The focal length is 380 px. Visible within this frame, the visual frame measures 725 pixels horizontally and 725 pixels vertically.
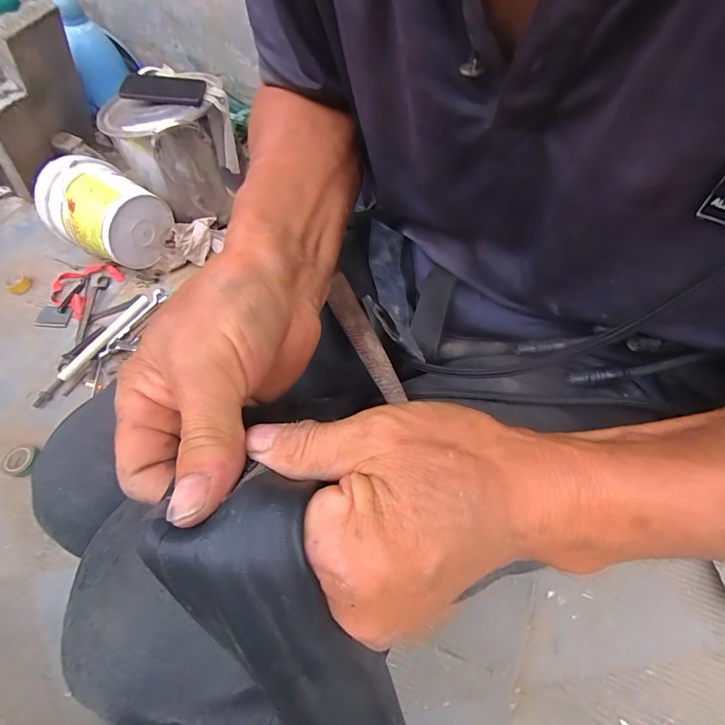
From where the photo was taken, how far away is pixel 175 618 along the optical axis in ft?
0.476

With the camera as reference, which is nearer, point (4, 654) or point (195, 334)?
point (195, 334)

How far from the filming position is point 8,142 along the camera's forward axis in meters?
0.932

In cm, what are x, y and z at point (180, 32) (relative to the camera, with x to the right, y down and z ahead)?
(-49.2, -89.2, 103.3)

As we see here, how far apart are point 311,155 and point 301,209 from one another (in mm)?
59

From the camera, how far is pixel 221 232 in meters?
0.919

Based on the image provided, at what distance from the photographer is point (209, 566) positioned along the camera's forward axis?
11.8 cm

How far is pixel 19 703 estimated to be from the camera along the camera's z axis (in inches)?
20.05

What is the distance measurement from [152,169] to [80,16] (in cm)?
54.2

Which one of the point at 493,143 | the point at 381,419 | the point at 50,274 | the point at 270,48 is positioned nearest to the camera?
the point at 381,419

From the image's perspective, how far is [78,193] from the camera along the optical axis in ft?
2.639

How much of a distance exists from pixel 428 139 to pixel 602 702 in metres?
0.682

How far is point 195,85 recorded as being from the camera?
31.27 inches

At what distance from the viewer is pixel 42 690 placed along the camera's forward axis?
513 mm

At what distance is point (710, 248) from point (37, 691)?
83.4 cm

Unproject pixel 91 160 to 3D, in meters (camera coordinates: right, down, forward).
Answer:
(-0.598, -0.446, 0.844)

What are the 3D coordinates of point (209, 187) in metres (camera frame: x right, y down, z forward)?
(-0.382, -0.437, 0.950)

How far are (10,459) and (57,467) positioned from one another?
0.669 metres

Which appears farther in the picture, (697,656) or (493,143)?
(697,656)

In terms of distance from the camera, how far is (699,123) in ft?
0.392

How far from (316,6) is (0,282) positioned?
1.113m

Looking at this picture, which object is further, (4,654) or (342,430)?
(4,654)

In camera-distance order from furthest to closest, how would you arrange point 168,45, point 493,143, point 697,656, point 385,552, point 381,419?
point 168,45, point 697,656, point 493,143, point 381,419, point 385,552
